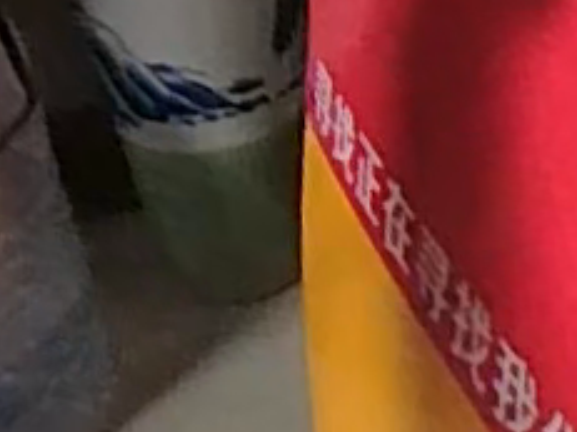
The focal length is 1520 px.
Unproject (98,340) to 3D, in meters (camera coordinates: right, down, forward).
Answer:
(-0.133, 0.087, 1.078)

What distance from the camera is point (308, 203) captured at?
103.3 cm

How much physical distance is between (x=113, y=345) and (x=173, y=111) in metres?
0.191

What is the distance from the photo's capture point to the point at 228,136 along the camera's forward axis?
1.038 metres

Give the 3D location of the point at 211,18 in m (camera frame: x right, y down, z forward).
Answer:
(-0.050, -0.129, 0.990)

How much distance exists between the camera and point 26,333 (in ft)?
3.206

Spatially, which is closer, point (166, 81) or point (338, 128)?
point (338, 128)

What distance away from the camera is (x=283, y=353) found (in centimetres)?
103.8

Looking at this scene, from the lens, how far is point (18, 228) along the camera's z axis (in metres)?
0.949

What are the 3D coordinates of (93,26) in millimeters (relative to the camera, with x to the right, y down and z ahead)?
(-129, -126, 1010)

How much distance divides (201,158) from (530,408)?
0.489 meters

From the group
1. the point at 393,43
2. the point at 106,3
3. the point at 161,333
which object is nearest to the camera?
the point at 393,43

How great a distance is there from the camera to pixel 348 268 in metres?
1.041

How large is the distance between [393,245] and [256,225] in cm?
35.8

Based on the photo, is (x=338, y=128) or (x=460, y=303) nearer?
(x=460, y=303)

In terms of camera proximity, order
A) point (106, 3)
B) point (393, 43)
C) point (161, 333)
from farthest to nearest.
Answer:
point (161, 333) > point (106, 3) > point (393, 43)

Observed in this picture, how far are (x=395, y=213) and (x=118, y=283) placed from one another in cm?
47.6

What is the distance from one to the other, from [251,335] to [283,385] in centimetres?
6.1

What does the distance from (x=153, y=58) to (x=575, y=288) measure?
466 mm

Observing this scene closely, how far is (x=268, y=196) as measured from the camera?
3.474 ft

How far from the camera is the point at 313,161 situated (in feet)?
3.330

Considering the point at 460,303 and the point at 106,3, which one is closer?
the point at 460,303

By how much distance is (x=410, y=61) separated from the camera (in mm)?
773
